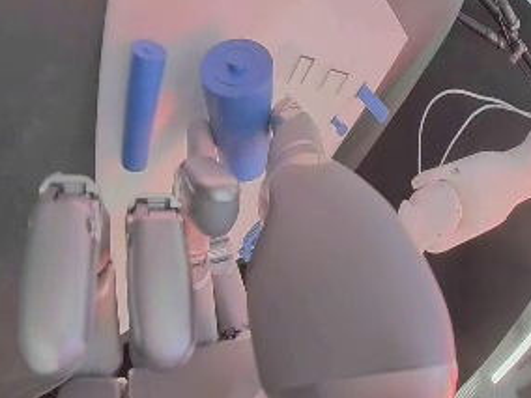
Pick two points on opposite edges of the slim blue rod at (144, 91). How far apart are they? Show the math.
Physical size ≈ 4.9 cm
Opposite edges: (135, 171), (150, 41)
Size in the image = √((150 − 135)² + (171 − 41)²) = 131 px
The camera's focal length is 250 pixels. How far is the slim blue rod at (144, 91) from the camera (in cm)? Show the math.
Distance from the camera = focal length × physical size / size in the image = 250 × 4.9 / 131 = 9.4 cm
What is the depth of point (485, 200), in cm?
30.7
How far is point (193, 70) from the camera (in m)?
0.119
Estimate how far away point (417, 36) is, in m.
0.347
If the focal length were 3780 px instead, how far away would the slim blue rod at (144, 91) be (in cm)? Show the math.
Distance from the camera = focal length × physical size / size in the image = 3780 × 4.9 / 131 = 141.4 cm
